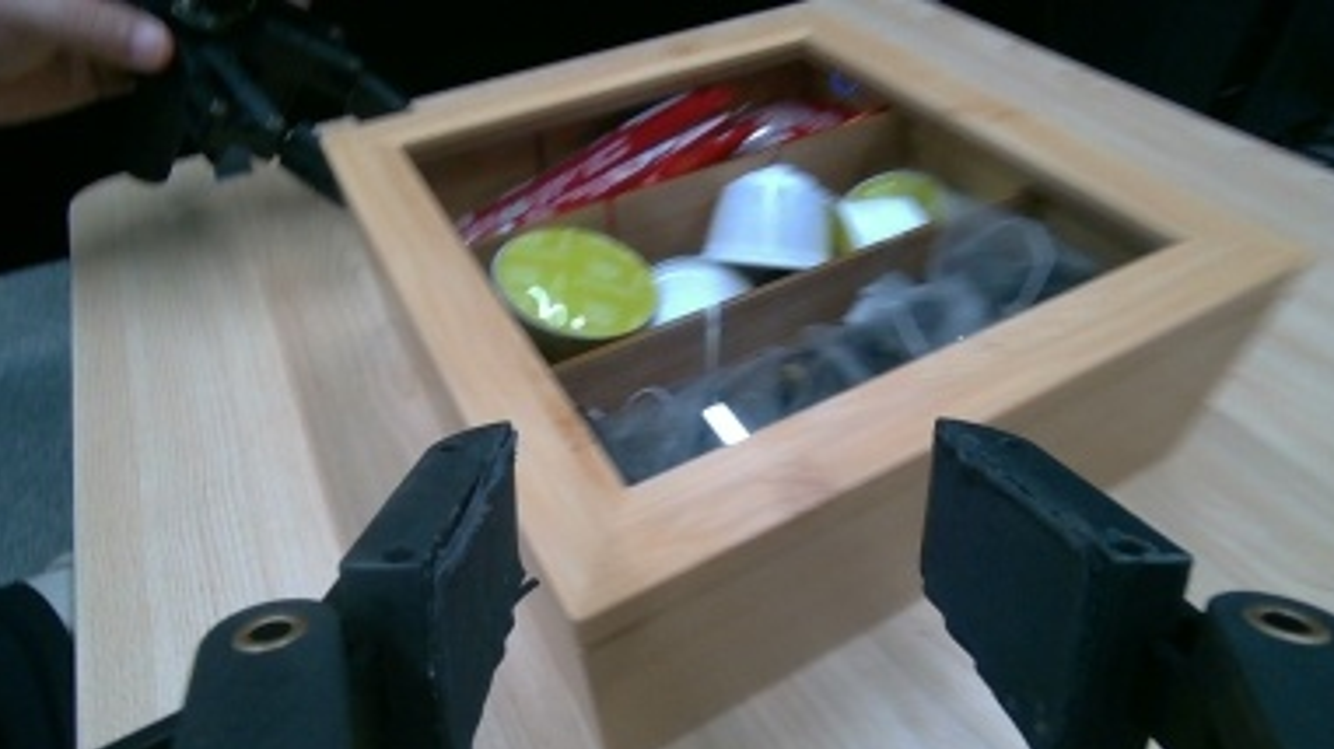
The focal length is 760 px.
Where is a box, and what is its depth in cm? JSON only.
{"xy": [716, 568], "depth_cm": 16.0}
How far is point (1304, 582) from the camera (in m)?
0.239
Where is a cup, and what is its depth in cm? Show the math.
Location: (775, 208)
Opposite edges: (714, 212), (826, 220)
Size in the image = √((826 - 714)² + (220 - 212)²) = 112 px
Physical size ≈ 4.0 cm
Depth = focal length × physical size / size in the image = 760 × 4.0 / 112 = 27.1 cm
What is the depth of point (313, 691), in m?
0.059
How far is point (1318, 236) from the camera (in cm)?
36.2
